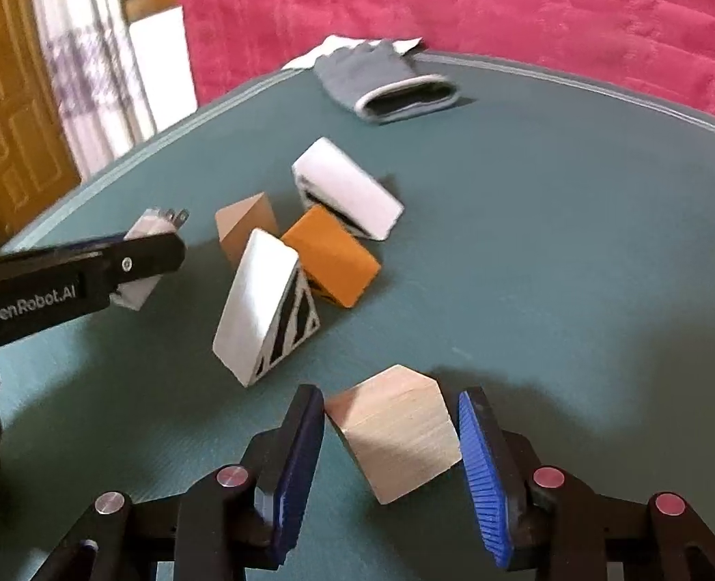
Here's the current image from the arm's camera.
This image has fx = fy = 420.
Can you tell how far point [623, 301] is from the camera? Give it in meters.
Answer: about 0.16 meters
Estimate the camera's range to point [390, 307]. Give it in meters.
Answer: about 0.18 meters
From where this photo was taken, how far away is point [375, 555]? Give it in meters.
Answer: about 0.11 meters
Let me know whether point [164, 463] is farther from the camera than 0.06 meters.
Answer: yes
Give me the depth of point [135, 450]. Give it in meters.
Answer: about 0.15 meters
Can you tell how far point [426, 252] is from the camera? Give it in meters.
Answer: about 0.20 meters
